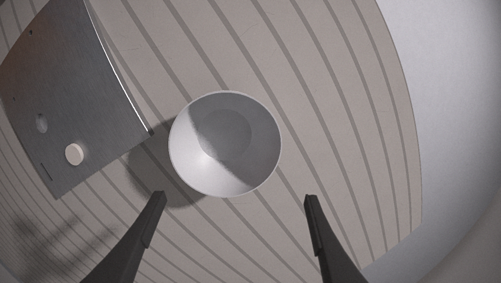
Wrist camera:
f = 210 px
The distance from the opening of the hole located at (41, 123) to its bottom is 9 mm.
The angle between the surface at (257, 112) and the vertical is 35 degrees.
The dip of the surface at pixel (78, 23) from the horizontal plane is 0 degrees.
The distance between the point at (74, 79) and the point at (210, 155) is 173 mm.
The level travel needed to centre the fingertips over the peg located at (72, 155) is 181 mm.
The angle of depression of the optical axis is 69 degrees.
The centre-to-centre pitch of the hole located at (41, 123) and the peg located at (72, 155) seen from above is 65 mm.
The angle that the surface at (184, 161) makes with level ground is 66 degrees.
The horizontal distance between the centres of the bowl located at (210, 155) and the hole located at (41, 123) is 232 mm.
